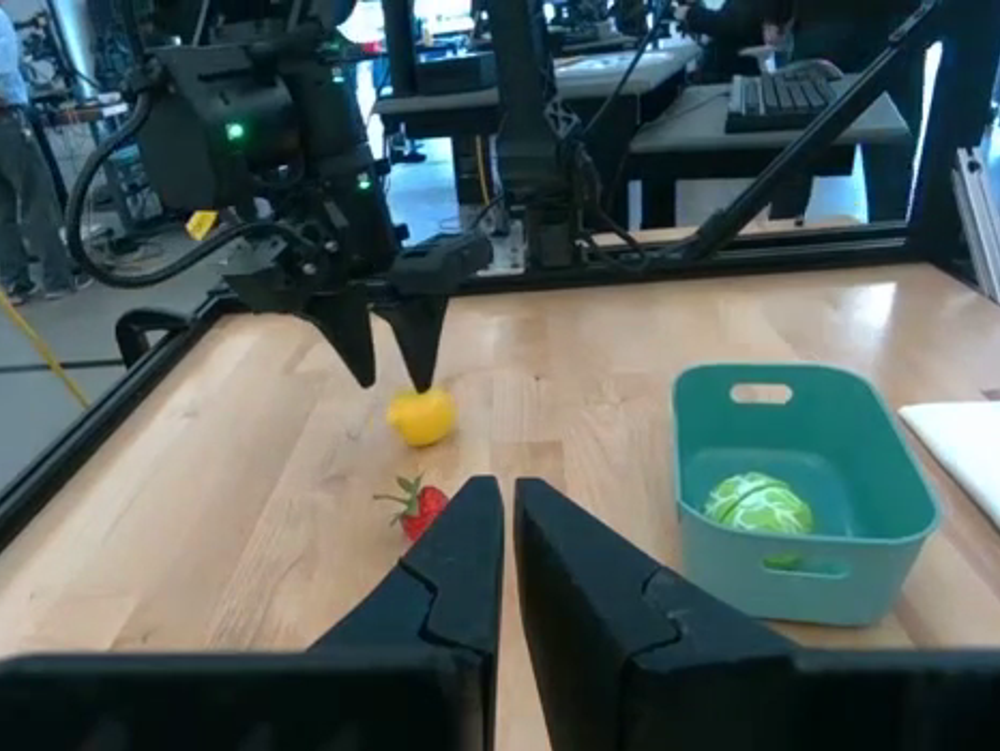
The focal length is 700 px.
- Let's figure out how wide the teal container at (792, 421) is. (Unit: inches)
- 5.0in.
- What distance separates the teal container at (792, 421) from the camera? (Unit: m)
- 0.406m.
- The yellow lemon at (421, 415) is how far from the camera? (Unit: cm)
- 46.2cm.
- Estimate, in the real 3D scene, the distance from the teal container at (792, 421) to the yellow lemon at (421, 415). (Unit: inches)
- 8.9in.
